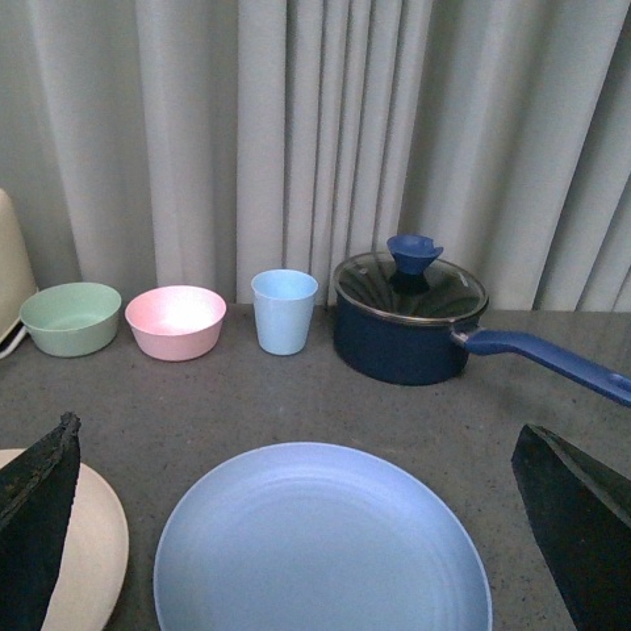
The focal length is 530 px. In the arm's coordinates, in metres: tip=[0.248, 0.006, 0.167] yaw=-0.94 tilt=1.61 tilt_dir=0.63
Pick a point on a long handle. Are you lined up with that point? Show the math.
Long handle: at (625, 391)
Where the gripper would land, going straight down: below the image
Offset right in the image ≈ 0.285 m
Offset up in the image ≈ 0.263 m
Image right, in the arm's axes = (cos(yaw), sin(yaw)) = (cos(-0.94), sin(-0.94)) = (0.590, -0.808)
Image up, in the arm's axes = (-sin(yaw), cos(yaw)) = (0.808, 0.590)
Move = offset right × image right + offset up × image up = 0.285 × (0.590, -0.808) + 0.263 × (0.808, 0.590) = (0.381, -0.075) m
Goal = tip + move = (0.248, 0.006) + (0.381, -0.075) = (0.629, -0.069) m
Distance to move = √(0.381² + (-0.075)²) = 0.388 m
Lined up (within 0.02 m)? 0.388 ≥ 0.02, so no
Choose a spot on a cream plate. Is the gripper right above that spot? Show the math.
Cream plate: at (93, 565)
Where the gripper would land, going straight down: below the image
Offset right in the image ≈ -0.124 m
Offset up in the image ≈ 0.164 m
Image right, in the arm's axes = (cos(yaw), sin(yaw)) = (cos(-0.94), sin(-0.94)) = (0.590, -0.808)
Image up, in the arm's axes = (-sin(yaw), cos(yaw)) = (0.808, 0.590)
Move = offset right × image right + offset up × image up = -0.124 × (0.590, -0.808) + 0.164 × (0.808, 0.590) = (0.059, 0.197) m
Goal = tip + move = (0.248, 0.006) + (0.059, 0.197) = (0.307, 0.203) m
Distance to move = √(0.059² + 0.197²) = 0.206 m
Lined up (within 0.02 m)? 0.206 ≥ 0.02, so no
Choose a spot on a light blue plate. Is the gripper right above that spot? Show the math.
Light blue plate: at (297, 535)
Where the gripper would land, going straight down: below the image
Offset right in the image ≈ 0.020 m
Offset up in the image ≈ 0.198 m
Image right, in the arm's axes = (cos(yaw), sin(yaw)) = (cos(-0.94), sin(-0.94)) = (0.590, -0.808)
Image up, in the arm's axes = (-sin(yaw), cos(yaw)) = (0.808, 0.590)
Move = offset right × image right + offset up × image up = 0.020 × (0.590, -0.808) + 0.198 × (0.808, 0.590) = (0.172, 0.101) m
Goal = tip + move = (0.248, 0.006) + (0.172, 0.101) = (0.420, 0.107) m
Distance to move = √(0.172² + 0.101²) = 0.199 m
Lined up (within 0.02 m)? 0.199 ≥ 0.02, so no
